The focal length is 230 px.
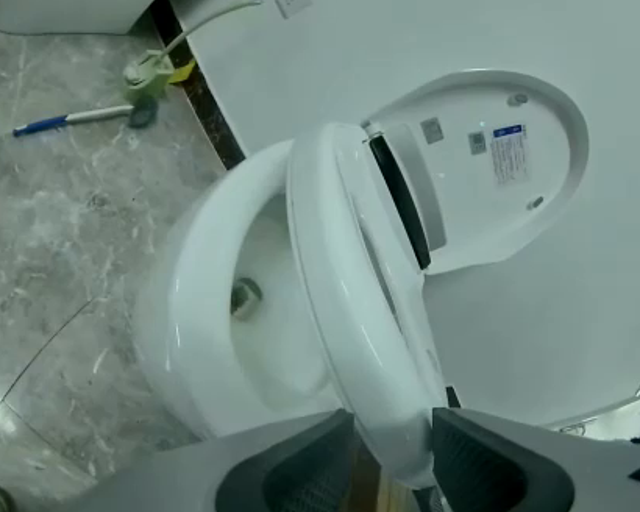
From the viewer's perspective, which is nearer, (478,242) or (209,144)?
(478,242)

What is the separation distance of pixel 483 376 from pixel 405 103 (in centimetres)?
115.5

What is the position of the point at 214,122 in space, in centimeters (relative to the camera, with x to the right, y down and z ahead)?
(-35.3, -42.8, 74.3)

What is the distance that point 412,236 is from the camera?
0.470 m

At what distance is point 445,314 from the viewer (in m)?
0.768

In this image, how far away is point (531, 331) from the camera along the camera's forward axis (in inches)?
25.49

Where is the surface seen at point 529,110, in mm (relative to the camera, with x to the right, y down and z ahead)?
(439, -364, 367)

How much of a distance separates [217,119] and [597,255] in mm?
1305

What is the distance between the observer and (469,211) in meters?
0.495

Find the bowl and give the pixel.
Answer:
(206, 352)

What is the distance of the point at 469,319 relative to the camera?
73.8 cm

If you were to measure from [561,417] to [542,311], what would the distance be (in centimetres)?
86.2

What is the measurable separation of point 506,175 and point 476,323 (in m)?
0.572

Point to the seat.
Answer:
[345, 291]

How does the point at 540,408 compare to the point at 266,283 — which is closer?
the point at 266,283

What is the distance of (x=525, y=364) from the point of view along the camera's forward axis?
720 mm

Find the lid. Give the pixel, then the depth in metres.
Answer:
(494, 164), 0.440 metres

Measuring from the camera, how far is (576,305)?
0.520 metres

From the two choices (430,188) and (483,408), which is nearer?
(430,188)

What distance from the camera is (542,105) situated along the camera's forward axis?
0.352m
